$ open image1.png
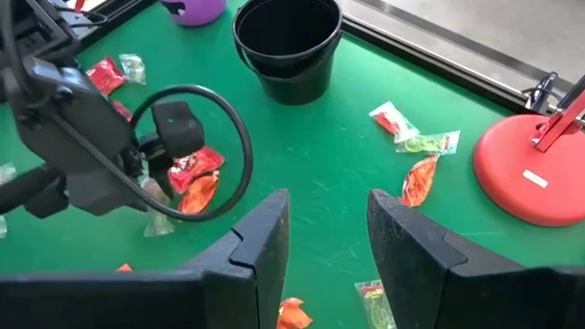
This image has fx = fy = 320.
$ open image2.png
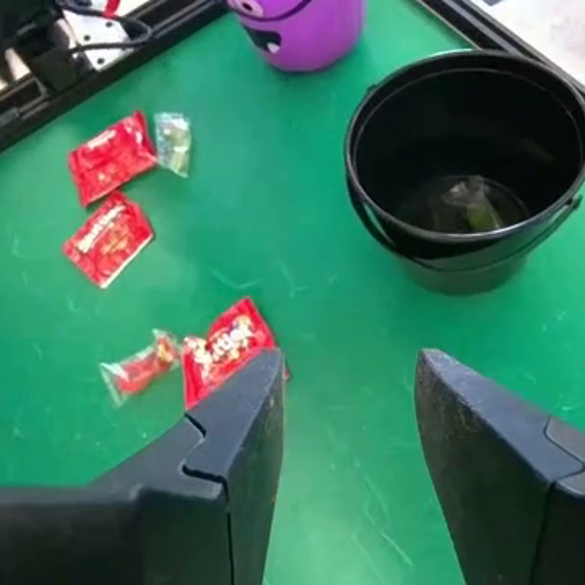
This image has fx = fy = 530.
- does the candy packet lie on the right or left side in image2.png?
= left
